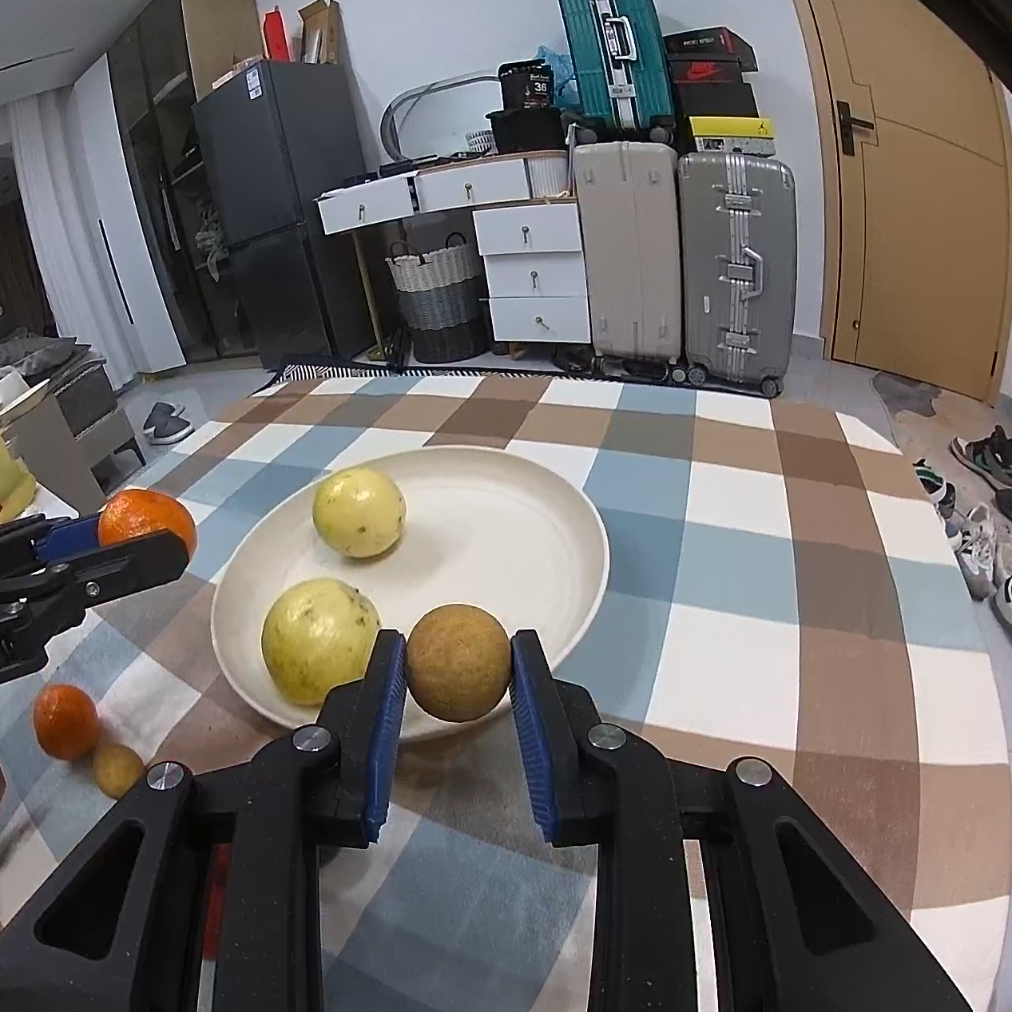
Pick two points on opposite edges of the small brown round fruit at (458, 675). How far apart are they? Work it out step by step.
True size ≈ 3.2 cm
Edge pixels: (458, 603), (458, 723)
Size in pixels = 723 − 603 = 120 px
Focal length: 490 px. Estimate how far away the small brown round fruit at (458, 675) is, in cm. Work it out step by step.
Distance = focal length × true size / size in pixels = 490 × 3.2 / 120 = 13.1 cm
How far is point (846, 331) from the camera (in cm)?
161.6
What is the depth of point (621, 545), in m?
0.300
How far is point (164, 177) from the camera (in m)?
2.160
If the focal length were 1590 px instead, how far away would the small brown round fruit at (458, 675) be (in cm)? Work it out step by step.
Distance = focal length × true size / size in pixels = 1590 × 3.2 / 120 = 42.4 cm
